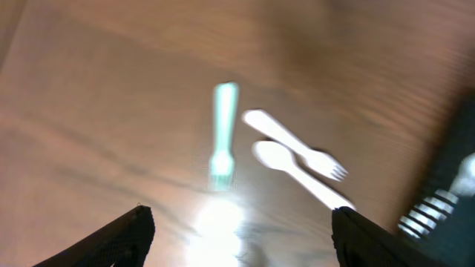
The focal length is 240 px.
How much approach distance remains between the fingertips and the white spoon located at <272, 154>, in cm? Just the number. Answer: 23.5
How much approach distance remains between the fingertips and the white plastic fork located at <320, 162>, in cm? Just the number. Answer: 22.6
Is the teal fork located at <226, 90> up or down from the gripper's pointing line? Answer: down
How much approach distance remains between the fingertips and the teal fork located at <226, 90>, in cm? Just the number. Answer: 28.3
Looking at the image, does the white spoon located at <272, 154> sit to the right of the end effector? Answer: yes
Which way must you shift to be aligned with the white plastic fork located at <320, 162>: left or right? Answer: right
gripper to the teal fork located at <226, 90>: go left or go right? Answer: left
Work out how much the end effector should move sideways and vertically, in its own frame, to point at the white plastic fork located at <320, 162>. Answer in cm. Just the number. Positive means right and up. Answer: (11.9, -11.9)
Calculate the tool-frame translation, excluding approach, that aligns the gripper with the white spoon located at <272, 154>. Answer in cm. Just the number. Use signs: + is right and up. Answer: (4.9, -11.1)
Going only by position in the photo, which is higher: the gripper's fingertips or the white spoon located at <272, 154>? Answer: the white spoon located at <272, 154>
